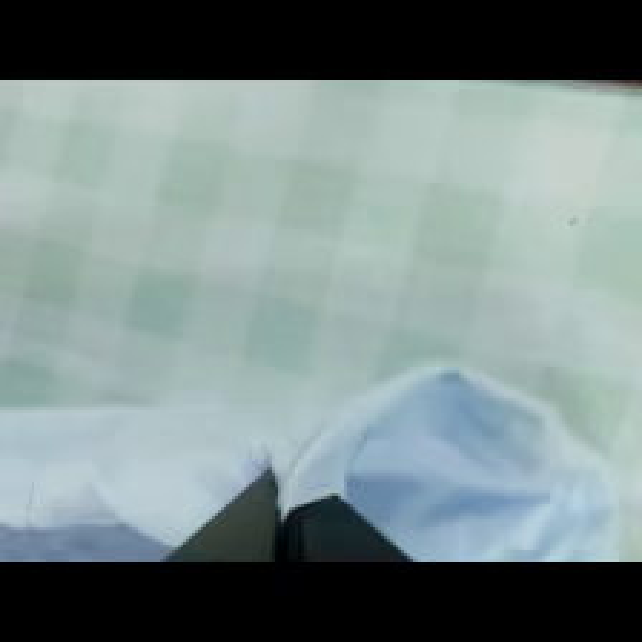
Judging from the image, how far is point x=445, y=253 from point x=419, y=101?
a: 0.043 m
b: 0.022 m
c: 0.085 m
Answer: c: 0.085 m
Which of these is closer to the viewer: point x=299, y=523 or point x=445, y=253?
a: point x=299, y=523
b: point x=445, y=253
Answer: a: point x=299, y=523
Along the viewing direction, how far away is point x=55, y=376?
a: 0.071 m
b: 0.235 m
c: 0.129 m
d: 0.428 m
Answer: d: 0.428 m
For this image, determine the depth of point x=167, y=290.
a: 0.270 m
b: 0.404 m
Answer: b: 0.404 m
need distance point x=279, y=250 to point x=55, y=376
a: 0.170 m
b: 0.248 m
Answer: a: 0.170 m
